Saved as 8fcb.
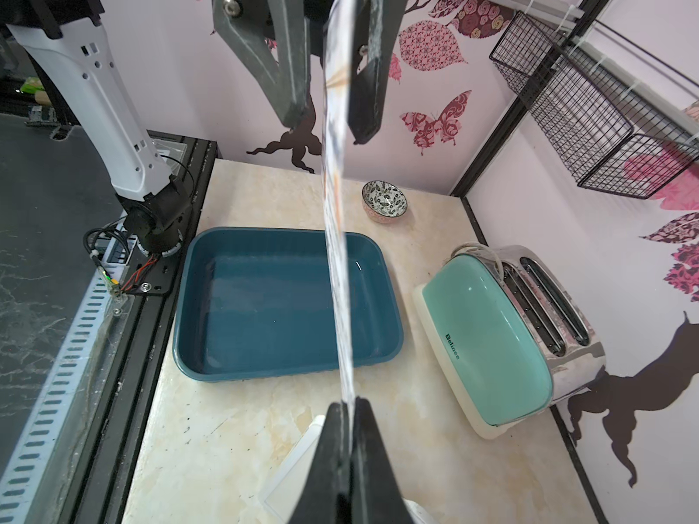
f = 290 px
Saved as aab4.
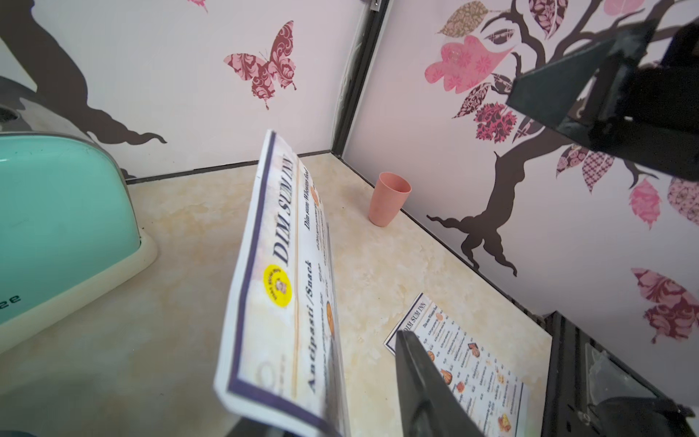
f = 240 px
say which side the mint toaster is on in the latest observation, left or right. Left
